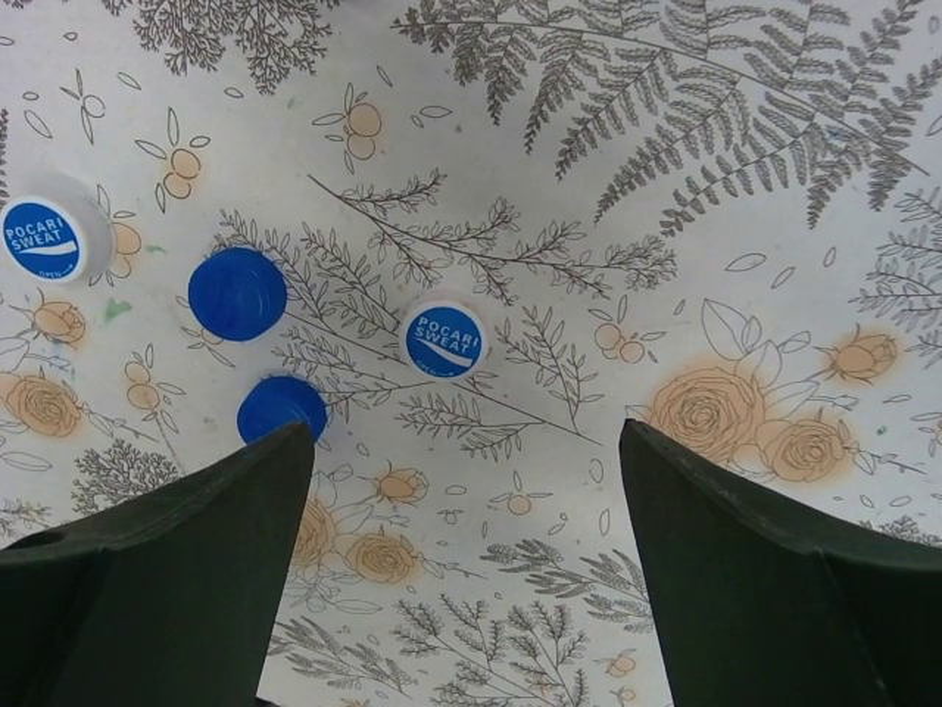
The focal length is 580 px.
**After mirroring the image left-to-right, would the white cap at (x=56, y=231) sit to the left or right of the blue cap at (x=237, y=286)?**
right

**If you stood behind the camera looking the way it points, which hand would be on the side of the white cap at (x=56, y=231): left or right?**
left

**Which direction in the camera image, left or right, would you advise sending the gripper so it ends up farther from the blue cap at (x=237, y=286)?**
right

